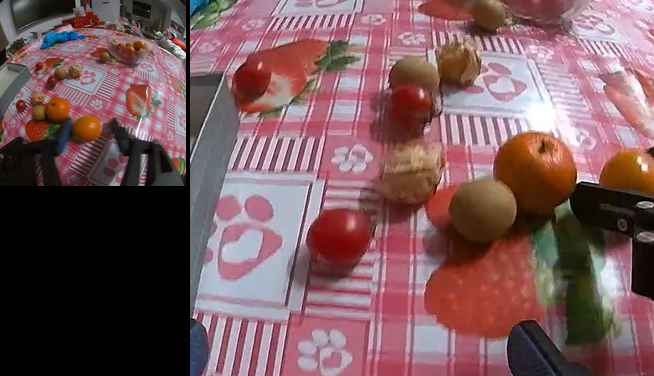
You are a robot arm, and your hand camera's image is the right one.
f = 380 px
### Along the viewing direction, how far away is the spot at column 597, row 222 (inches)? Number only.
6.2

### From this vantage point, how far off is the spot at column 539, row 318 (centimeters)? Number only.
14.0

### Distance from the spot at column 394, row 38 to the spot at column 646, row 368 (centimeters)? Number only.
25.3

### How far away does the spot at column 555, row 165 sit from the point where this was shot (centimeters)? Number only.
15.4

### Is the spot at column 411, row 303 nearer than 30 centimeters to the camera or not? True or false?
true

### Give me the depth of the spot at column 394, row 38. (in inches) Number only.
10.3

